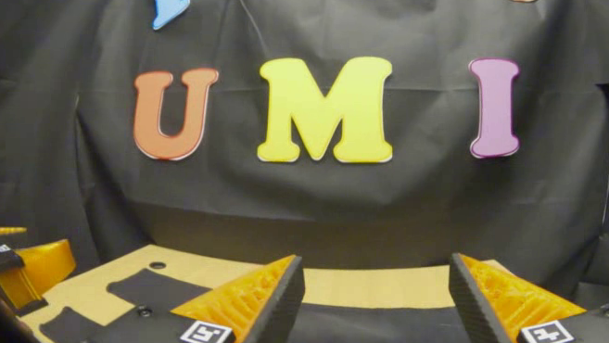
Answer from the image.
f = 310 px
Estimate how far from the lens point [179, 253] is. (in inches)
approx. 34.3 inches
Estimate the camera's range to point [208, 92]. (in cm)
approx. 77.8 centimetres
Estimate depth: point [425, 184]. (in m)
approx. 0.722 metres
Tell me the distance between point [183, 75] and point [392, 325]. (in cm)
approx. 86.6 centimetres
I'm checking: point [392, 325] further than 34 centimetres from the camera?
yes
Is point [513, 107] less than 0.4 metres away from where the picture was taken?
no
